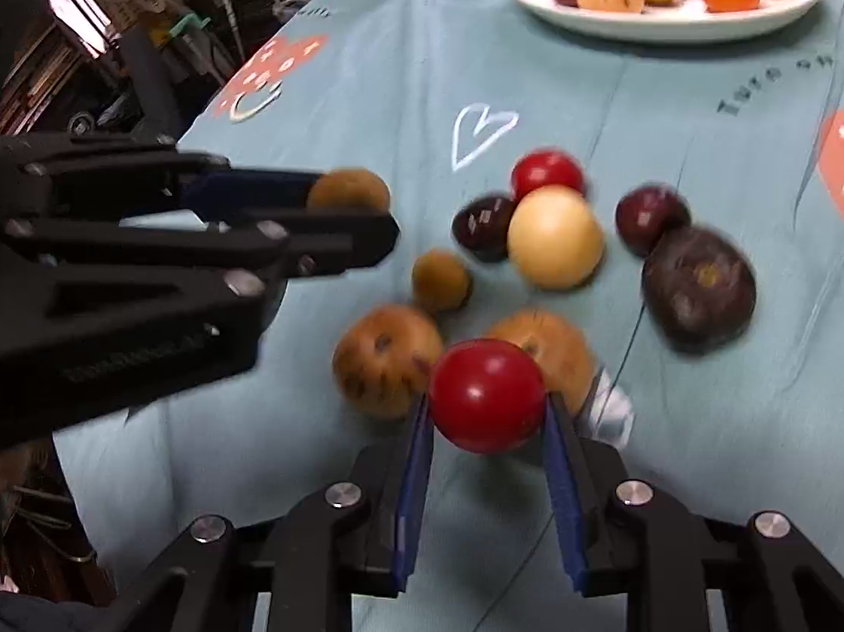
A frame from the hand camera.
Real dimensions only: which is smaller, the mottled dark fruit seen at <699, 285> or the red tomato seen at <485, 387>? the red tomato
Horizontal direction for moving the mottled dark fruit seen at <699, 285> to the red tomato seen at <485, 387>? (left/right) left
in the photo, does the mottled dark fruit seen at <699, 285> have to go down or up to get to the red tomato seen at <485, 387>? down
